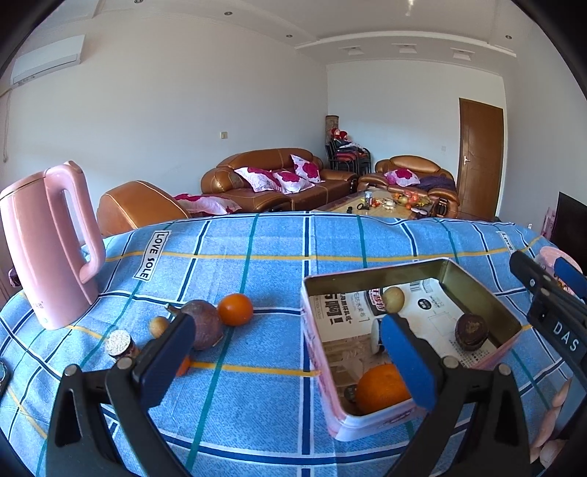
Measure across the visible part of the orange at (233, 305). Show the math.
Actual size ≈ 3.2 cm
Edge pixels: (230, 294), (240, 325)
Size in pixels = √((240 - 230)² + (325 - 294)²) = 33 px
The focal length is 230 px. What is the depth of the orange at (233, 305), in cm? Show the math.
Depth = focal length · actual size / size in pixels = 230 · 3.2 / 33 = 22.3 cm
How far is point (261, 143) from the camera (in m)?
2.803
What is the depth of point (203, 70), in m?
1.788
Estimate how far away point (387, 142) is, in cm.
341.4
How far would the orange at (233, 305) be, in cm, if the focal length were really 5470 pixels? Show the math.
Depth = focal length · actual size / size in pixels = 5470 · 3.2 / 33 = 530.4 cm
